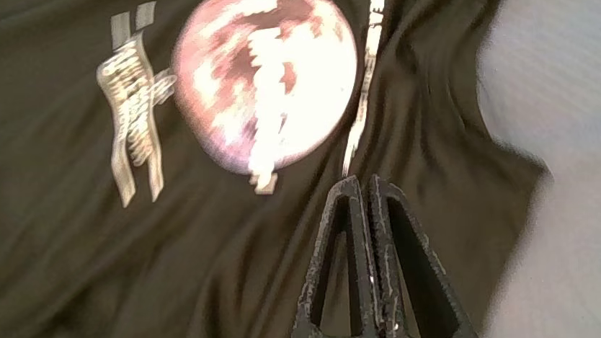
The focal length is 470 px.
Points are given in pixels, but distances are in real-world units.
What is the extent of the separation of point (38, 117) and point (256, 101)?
205 mm

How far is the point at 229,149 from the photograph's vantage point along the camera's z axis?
1.193 feet

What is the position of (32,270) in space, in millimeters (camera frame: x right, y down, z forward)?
(-231, 88, 412)

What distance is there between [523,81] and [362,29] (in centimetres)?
11.3

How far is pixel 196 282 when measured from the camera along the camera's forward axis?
1.207 feet

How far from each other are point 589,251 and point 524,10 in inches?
6.24

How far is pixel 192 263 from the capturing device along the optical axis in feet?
1.210

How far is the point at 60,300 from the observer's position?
400 millimetres

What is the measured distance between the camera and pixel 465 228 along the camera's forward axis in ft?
0.973

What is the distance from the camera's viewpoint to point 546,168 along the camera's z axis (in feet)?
0.909

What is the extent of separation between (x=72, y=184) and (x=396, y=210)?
0.362 m

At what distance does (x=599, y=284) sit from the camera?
0.889ft

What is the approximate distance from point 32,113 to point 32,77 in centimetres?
3.2

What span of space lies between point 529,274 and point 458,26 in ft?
0.546

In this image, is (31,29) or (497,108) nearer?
(497,108)

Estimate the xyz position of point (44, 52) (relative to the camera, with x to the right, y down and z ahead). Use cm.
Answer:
(-22.2, -10.1, 42.5)

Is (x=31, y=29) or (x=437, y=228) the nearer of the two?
(x=437, y=228)

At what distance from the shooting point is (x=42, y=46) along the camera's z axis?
0.426m

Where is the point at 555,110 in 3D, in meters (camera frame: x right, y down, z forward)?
(0.160, -0.037, 0.288)

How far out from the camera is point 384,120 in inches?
12.61
